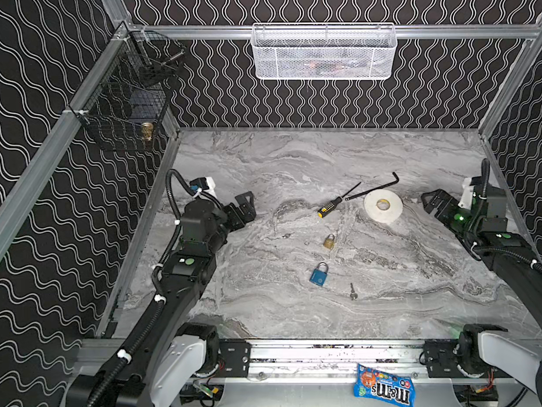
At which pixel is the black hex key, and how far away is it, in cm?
(394, 174), 109.6 cm
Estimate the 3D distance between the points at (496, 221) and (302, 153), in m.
0.660
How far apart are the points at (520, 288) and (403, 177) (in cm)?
58.2
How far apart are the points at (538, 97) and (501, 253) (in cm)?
62.2
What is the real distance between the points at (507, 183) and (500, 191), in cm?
54.8
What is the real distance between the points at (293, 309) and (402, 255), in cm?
33.4
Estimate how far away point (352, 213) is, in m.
1.005
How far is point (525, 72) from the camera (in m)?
1.026
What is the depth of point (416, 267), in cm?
90.2
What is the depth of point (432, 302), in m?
0.839
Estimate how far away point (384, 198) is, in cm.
104.2
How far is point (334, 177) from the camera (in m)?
1.089
